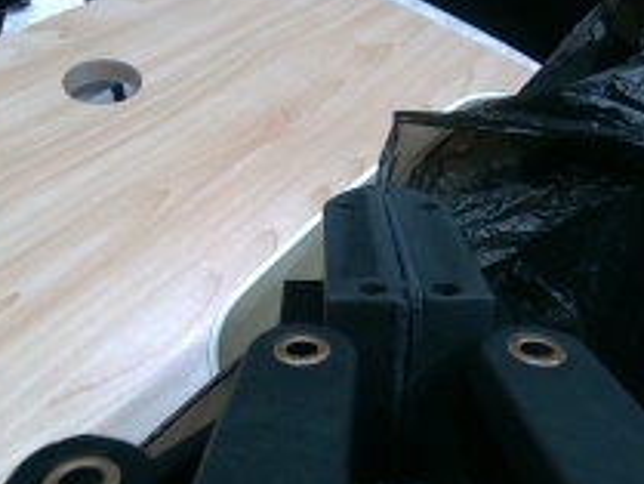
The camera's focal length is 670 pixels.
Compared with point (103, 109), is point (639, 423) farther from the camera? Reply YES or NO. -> NO
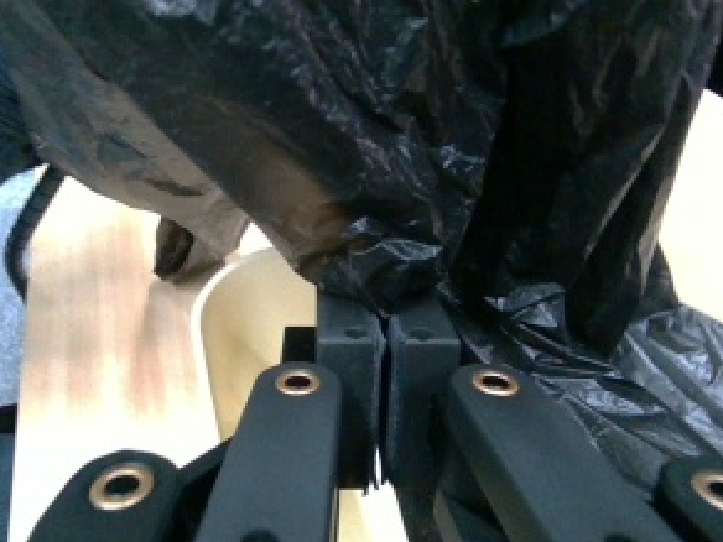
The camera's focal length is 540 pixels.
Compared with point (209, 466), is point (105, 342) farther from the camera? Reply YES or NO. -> YES
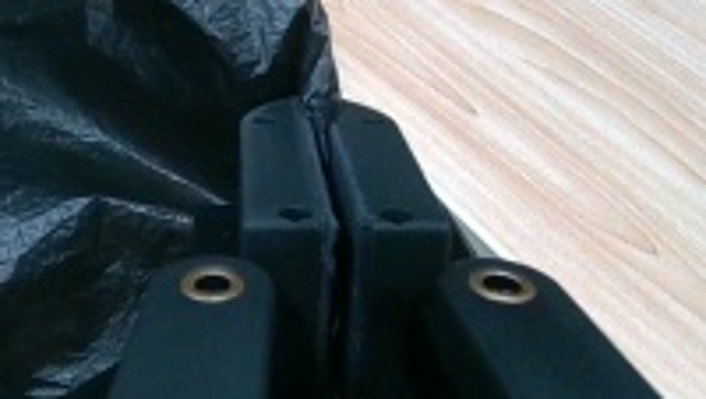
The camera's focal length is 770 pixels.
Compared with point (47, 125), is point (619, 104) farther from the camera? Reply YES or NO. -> YES
